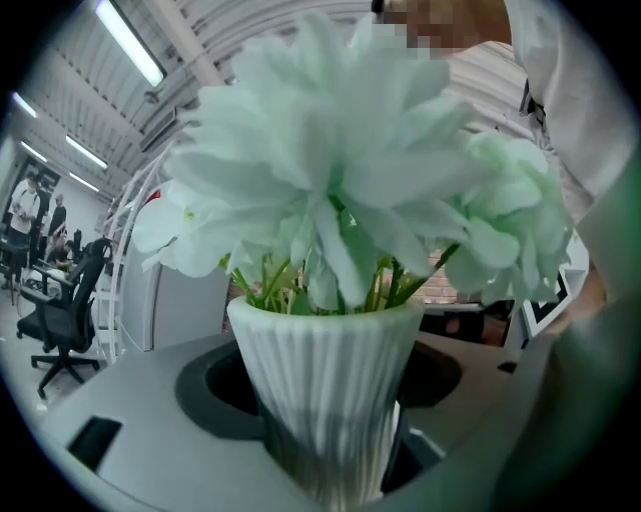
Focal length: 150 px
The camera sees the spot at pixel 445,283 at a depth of 0.765 m.
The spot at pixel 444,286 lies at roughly 0.761 m from the camera.
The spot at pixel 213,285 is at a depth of 0.808 m.
